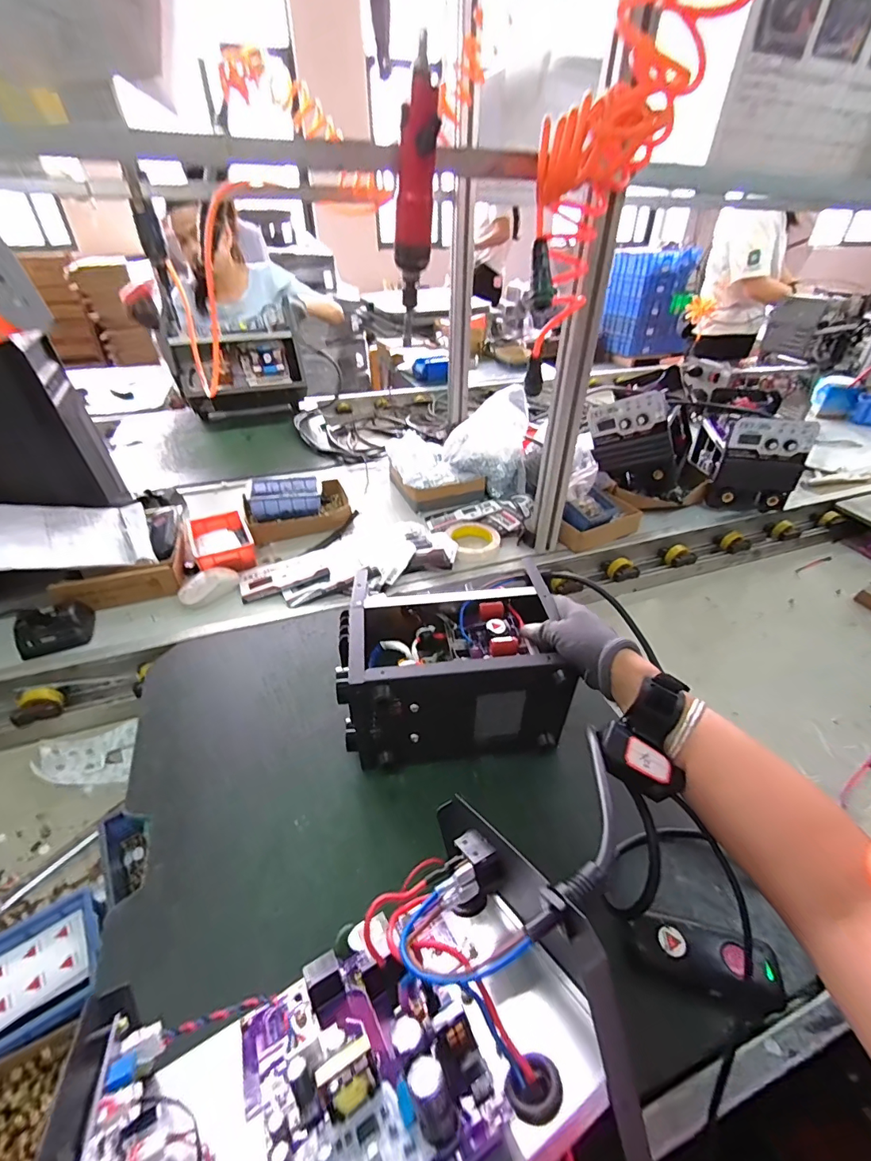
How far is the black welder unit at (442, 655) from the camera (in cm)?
53.3
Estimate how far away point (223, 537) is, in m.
0.816
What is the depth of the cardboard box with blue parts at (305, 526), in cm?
92.8
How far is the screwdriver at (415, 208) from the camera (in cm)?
47.4
